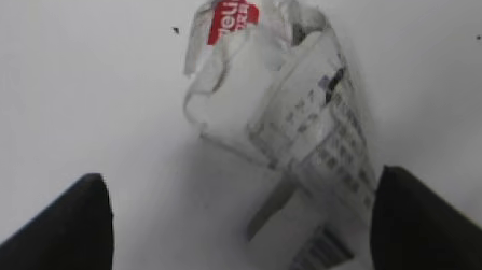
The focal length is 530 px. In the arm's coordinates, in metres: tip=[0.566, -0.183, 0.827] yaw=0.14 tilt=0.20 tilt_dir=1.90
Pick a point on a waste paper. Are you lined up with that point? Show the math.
Waste paper: pixel (279, 113)
Going straight down, the gripper lands at: (246, 149)
Offset right in the picture ≈ 0.010 m
Offset up in the picture ≈ 0.013 m
Picture right, in the arm's axes = (cos(yaw), sin(yaw)) = (cos(0.14), sin(0.14)) = (0.990, 0.140)
Picture up, in the arm's axes = (-sin(yaw), cos(yaw)) = (-0.140, 0.990)
Move = offset right × picture right + offset up × picture up = 0.010 × (0.990, 0.140) + 0.013 × (-0.140, 0.990) = (0.008, 0.014) m
Goal = tip + move = (0.566, -0.183) + (0.008, 0.014) = (0.574, -0.169) m
Distance to move = √(0.008² + 0.014²) = 0.016 m
Lined up (within 0.02 m)? 0.016 < 0.02, so yes
